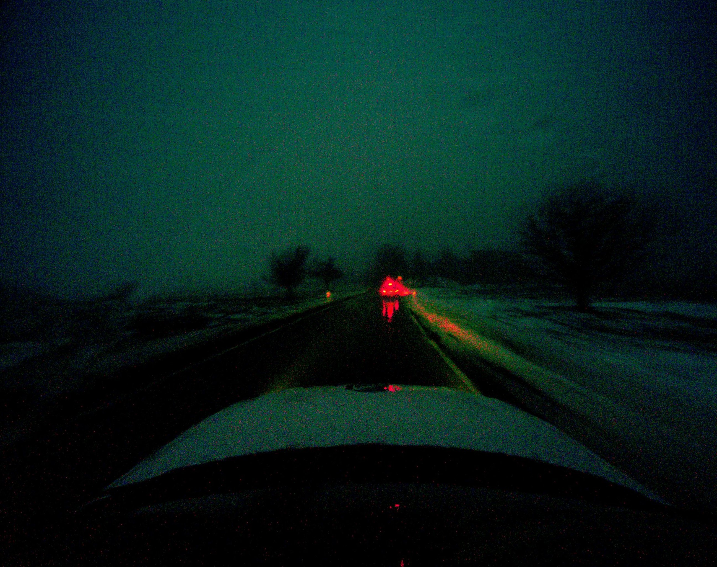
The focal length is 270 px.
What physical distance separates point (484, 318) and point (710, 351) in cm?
576

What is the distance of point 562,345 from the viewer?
20.6ft

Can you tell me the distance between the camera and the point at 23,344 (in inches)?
324

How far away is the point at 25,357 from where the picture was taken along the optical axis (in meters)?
6.68

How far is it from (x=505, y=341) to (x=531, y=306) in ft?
36.8

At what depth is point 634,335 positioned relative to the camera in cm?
732

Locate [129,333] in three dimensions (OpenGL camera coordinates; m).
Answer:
(-7.50, -1.64, -8.62)

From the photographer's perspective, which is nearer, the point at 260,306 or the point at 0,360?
the point at 0,360

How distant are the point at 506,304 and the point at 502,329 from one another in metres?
10.7

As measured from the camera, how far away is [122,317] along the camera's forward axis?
640 inches

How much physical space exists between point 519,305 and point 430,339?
11.4 metres

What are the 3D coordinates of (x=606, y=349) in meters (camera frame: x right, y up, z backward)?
(5.54, -1.52, -6.13)

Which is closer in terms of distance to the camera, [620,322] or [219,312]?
[620,322]

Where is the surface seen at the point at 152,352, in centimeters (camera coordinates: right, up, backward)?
(-449, -149, -572)

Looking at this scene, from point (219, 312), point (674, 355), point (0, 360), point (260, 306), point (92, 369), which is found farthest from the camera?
point (260, 306)

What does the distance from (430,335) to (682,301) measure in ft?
56.7

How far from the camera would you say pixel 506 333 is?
7361 millimetres

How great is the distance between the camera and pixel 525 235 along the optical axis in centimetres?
1236

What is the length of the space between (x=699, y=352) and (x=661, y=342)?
986mm

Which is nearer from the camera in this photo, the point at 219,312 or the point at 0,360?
the point at 0,360

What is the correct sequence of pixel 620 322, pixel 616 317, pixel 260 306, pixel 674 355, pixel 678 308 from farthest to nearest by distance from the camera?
pixel 260 306, pixel 678 308, pixel 616 317, pixel 620 322, pixel 674 355

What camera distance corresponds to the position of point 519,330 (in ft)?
27.1

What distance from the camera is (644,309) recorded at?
11885 mm
